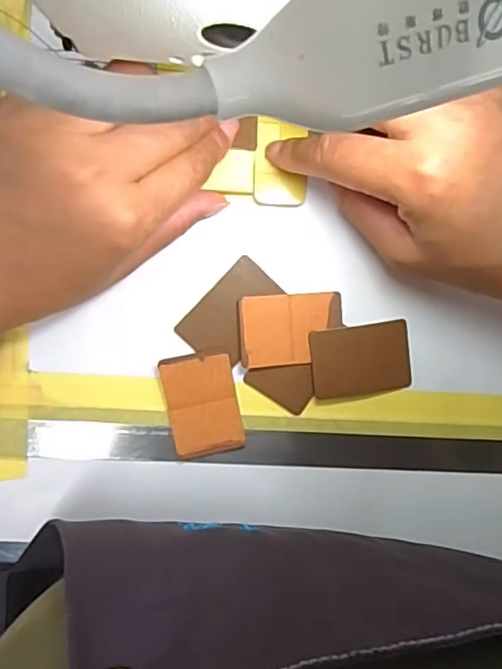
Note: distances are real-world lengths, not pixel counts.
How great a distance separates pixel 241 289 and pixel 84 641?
16.4 cm

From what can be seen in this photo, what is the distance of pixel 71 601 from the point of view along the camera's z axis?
7.94 inches

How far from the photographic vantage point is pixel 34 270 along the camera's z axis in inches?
8.71

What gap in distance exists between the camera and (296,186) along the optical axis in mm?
280

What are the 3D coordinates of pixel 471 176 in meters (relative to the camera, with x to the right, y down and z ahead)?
(0.082, -0.059, 0.214)

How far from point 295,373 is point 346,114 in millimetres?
185

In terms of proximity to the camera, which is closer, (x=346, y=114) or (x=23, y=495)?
(x=346, y=114)

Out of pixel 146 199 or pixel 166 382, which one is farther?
pixel 166 382

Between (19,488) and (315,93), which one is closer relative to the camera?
(315,93)

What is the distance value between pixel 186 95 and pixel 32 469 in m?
0.231

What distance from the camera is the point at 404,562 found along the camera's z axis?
8.95 inches

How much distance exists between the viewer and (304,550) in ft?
0.755

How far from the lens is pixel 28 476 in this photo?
0.940ft

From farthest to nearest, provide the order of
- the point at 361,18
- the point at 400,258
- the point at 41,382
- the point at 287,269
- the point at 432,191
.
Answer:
the point at 287,269
the point at 41,382
the point at 400,258
the point at 432,191
the point at 361,18

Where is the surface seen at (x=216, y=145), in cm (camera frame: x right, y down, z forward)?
(-1.5, -8.3, 25.6)

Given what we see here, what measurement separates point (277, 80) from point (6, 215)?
13.6 cm

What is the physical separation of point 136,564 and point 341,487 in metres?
0.126

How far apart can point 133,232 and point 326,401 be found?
0.134m

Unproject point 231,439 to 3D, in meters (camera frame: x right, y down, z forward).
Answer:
(-0.010, 0.053, 0.291)

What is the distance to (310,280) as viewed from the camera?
0.309m

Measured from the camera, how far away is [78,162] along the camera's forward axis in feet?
0.669

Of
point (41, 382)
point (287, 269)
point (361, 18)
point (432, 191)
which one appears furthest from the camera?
point (287, 269)

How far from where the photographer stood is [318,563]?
0.223 metres
